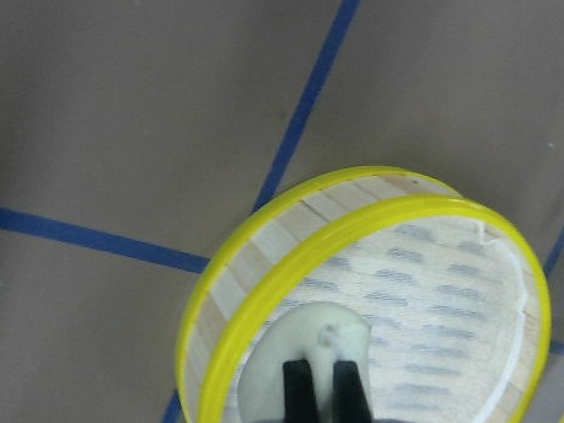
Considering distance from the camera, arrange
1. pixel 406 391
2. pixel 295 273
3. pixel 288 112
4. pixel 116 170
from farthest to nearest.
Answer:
1. pixel 406 391
2. pixel 288 112
3. pixel 116 170
4. pixel 295 273

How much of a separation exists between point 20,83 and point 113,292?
0.398 ft

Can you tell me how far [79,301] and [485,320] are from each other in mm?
237

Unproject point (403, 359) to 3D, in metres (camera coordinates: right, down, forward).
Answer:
(0.073, 0.088, 0.346)

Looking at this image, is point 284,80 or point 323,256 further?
point 284,80

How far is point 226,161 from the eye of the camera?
1.025ft

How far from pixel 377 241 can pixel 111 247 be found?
5.55 inches

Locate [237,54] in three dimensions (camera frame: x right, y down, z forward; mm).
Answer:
(-23, -80, 291)

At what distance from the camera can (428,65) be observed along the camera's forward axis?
13.18 inches

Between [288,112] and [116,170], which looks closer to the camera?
[116,170]

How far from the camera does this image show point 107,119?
28.0 cm

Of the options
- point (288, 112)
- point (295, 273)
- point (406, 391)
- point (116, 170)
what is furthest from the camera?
point (406, 391)

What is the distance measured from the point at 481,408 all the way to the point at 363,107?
20.4cm

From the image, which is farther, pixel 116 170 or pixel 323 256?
pixel 116 170

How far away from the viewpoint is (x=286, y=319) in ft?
0.592

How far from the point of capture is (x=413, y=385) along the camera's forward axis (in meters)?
0.355

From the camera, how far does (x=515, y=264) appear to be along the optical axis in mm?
333

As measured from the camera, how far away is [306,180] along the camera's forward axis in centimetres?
33.6

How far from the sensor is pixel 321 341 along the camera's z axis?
16.7 centimetres

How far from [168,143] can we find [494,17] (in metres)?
0.206

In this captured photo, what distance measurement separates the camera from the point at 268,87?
304mm

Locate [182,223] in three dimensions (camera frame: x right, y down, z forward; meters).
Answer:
(-0.055, 0.006, 0.318)

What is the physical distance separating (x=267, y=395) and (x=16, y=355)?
200mm
